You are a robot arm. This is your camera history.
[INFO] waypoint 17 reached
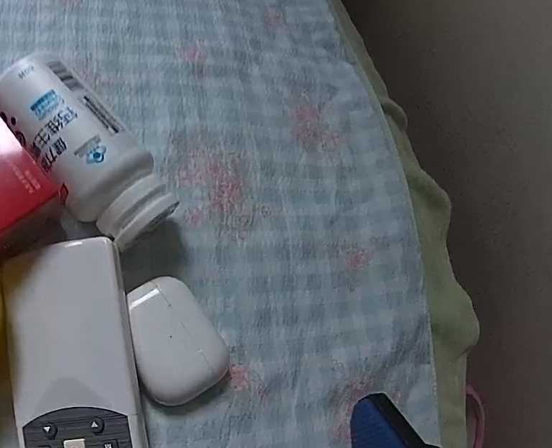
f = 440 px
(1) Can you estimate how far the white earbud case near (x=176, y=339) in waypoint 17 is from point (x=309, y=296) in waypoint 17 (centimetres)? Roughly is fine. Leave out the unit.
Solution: 9
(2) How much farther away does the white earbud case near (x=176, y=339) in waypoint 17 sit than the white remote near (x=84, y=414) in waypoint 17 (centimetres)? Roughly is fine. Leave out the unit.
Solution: 4
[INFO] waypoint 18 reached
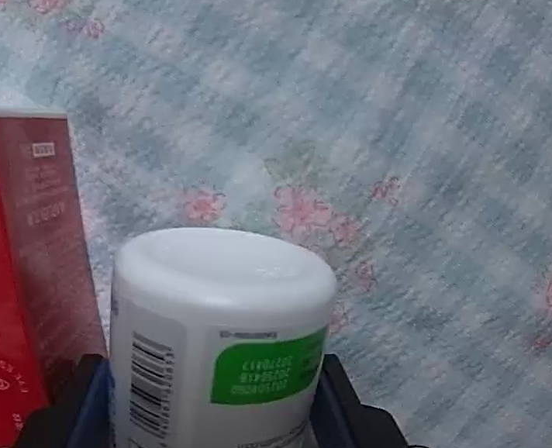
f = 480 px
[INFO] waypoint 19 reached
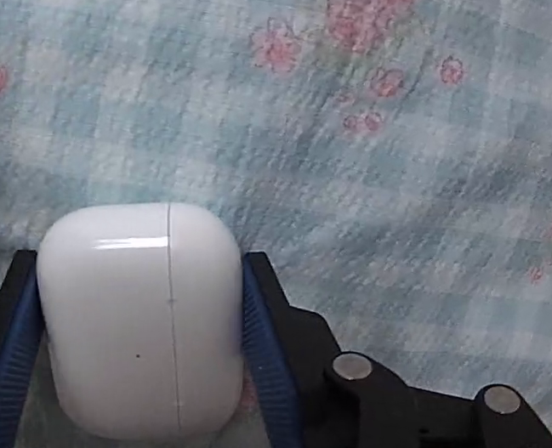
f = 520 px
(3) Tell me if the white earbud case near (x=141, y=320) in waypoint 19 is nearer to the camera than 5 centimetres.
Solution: Nope
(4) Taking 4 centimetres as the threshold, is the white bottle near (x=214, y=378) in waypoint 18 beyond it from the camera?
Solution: Yep
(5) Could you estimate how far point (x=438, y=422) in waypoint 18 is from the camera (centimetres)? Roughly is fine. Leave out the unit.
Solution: 13
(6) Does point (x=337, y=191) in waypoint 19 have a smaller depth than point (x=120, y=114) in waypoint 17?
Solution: Yep
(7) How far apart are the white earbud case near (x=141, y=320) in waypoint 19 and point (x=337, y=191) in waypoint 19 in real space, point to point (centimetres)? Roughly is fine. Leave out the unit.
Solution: 5
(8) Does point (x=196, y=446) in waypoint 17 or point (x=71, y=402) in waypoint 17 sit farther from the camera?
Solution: point (x=196, y=446) in waypoint 17
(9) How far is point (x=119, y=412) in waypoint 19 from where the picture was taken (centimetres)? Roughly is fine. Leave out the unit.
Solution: 10
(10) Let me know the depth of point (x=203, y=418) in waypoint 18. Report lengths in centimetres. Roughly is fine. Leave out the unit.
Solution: 8
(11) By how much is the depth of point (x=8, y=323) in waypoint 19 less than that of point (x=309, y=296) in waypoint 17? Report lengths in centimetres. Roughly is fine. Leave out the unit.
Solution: 18
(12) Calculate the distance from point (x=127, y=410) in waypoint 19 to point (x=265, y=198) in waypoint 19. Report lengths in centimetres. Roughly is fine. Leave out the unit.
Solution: 6
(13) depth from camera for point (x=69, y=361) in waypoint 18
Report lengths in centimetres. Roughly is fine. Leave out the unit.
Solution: 10
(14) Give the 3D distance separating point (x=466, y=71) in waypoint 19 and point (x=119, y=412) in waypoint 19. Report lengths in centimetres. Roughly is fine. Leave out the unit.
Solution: 11
